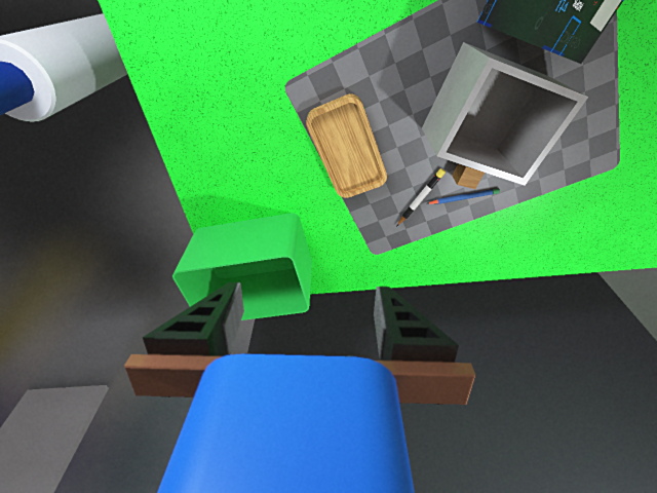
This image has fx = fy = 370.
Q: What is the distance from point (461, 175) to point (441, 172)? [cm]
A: about 2.7 centimetres
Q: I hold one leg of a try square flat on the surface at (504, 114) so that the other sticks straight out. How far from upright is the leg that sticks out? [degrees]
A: about 0 deg
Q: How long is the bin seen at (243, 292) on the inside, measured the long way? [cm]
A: about 16.3 centimetres
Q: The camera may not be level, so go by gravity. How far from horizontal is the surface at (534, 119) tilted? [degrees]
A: about 90 deg
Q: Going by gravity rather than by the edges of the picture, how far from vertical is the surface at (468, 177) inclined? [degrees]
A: about 89 deg
